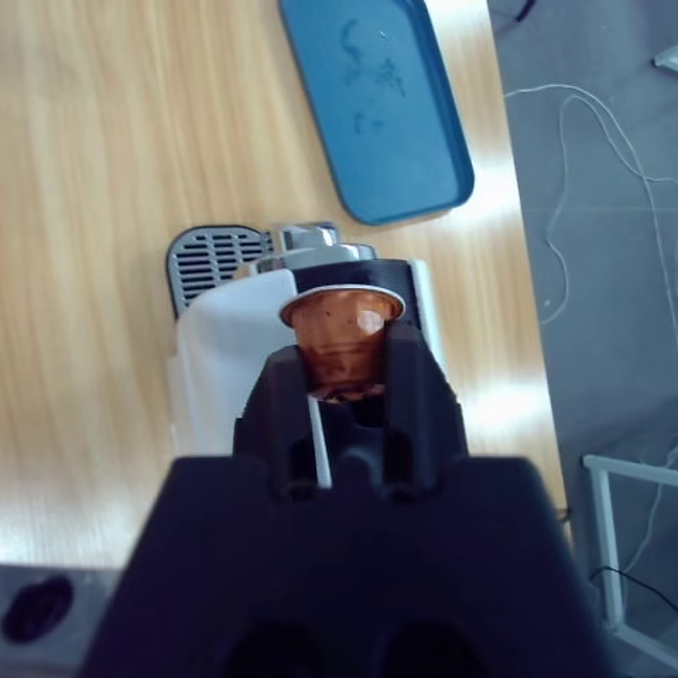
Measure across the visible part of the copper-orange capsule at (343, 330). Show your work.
Actual size ~ 3.0 cm
Endpoints: (340, 286), (349, 400)
Apparent size = sqrt((349 - 340)**2 + (400 - 286)**2) = 114 px
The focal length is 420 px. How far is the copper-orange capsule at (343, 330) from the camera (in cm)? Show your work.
Distance = focal length * actual size / apparent size = 420 * 3.0 / 114 = 11.1 cm
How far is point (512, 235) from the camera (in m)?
0.503
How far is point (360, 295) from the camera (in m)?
0.110
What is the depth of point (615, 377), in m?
1.834
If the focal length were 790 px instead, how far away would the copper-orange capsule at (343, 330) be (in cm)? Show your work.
Distance = focal length * actual size / apparent size = 790 * 3.0 / 114 = 20.8 cm
